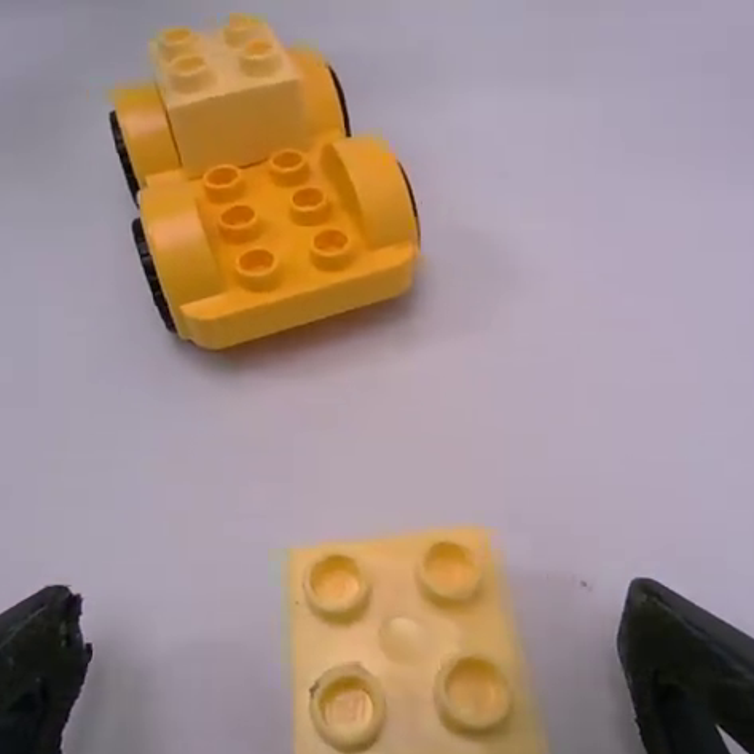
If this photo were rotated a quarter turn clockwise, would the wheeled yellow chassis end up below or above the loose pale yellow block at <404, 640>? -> Above.
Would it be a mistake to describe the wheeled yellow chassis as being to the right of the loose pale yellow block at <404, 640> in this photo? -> Yes.
